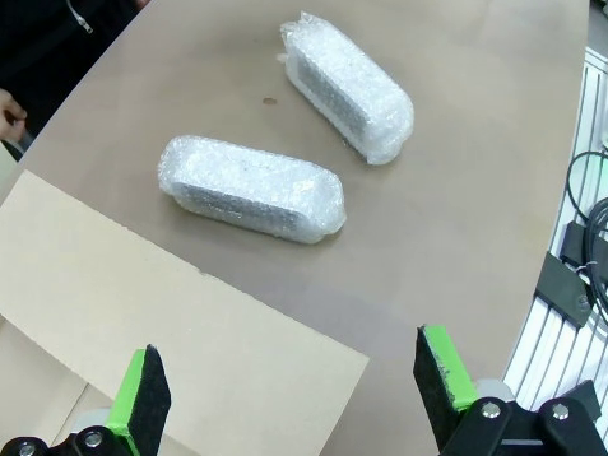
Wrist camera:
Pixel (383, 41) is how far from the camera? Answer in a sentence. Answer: Looking through the camera, pixel (383, 41) is about 55.2 centimetres away.
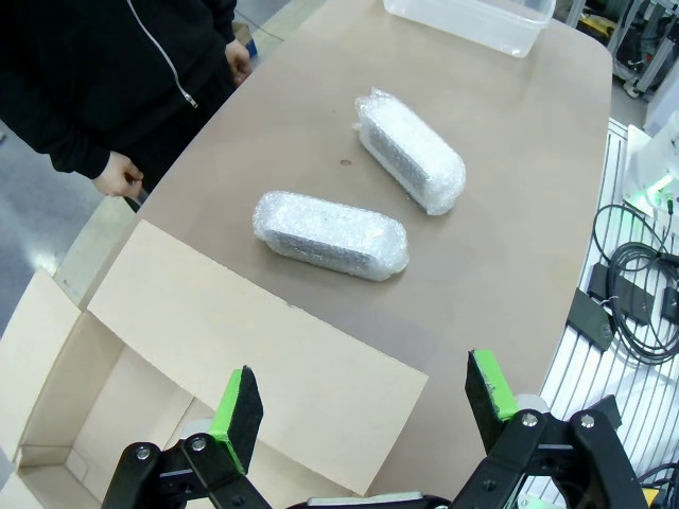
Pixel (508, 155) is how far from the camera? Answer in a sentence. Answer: Looking through the camera, pixel (508, 155) is about 51.3 centimetres away.
